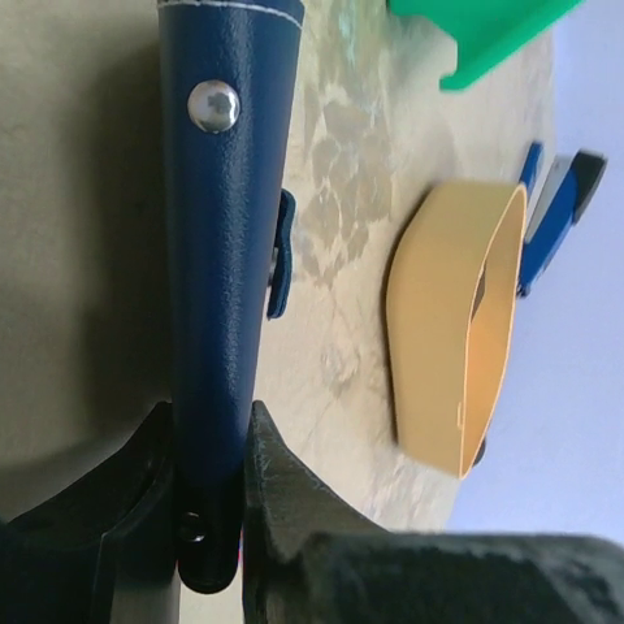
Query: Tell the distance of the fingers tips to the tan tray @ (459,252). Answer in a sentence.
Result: Measured at the fingertips, my distance to the tan tray @ (459,252) is 6.0 inches.
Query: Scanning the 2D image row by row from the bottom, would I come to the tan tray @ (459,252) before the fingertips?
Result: No.
